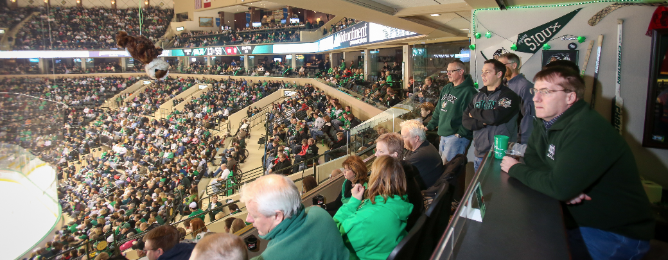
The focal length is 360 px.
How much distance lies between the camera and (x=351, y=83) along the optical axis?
15961 millimetres

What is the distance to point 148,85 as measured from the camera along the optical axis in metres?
30.9

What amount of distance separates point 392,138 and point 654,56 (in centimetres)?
303

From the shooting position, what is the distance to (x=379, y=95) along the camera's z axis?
1152cm

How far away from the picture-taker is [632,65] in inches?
155

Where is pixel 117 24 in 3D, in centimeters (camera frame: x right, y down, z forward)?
(-2147, -1043, 3594)

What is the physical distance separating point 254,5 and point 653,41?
3145 cm

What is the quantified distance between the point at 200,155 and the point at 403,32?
27.1ft

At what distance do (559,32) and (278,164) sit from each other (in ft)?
18.4

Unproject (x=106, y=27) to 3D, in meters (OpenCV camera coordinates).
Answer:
(-22.19, -10.04, 35.47)

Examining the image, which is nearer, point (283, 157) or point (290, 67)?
point (283, 157)

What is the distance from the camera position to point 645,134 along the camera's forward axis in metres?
3.88

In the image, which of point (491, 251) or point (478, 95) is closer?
point (491, 251)

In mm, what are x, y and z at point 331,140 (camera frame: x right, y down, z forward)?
(-74, 265, 9344)

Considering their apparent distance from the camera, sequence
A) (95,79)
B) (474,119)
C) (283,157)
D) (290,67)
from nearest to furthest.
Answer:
(474,119), (283,157), (290,67), (95,79)

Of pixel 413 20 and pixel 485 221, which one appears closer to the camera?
pixel 485 221

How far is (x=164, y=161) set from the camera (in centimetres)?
1435

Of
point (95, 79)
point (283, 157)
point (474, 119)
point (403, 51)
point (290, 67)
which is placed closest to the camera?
point (474, 119)

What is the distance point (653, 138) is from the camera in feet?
12.6

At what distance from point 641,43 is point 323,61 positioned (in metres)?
23.5

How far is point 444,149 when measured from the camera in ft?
12.8

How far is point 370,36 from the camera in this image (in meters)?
12.4

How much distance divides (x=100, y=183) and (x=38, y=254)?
6347mm
